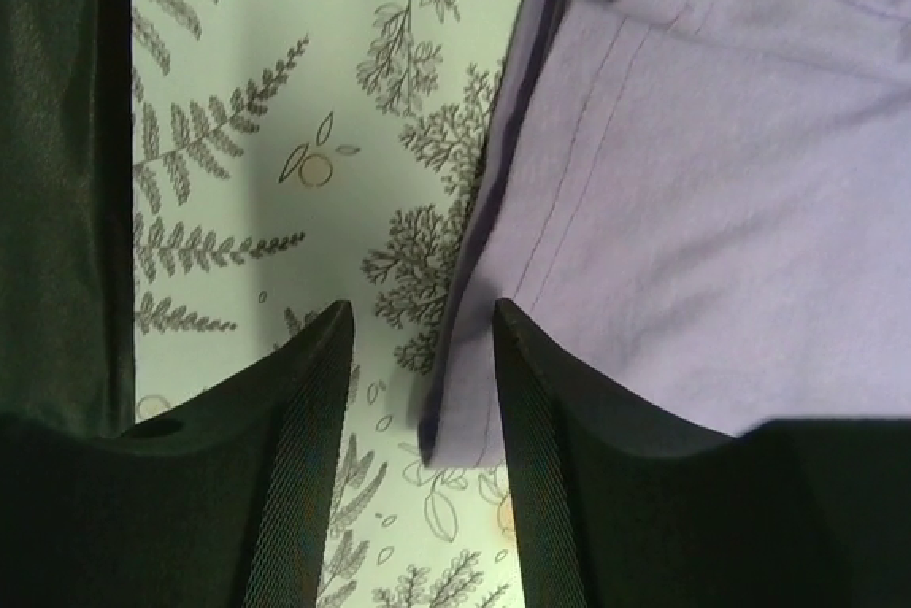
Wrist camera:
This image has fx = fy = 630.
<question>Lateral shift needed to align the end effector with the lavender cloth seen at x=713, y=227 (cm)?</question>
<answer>Right 7.7 cm.</answer>
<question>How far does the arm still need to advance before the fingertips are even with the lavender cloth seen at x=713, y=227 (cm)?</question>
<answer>2.6 cm.</answer>
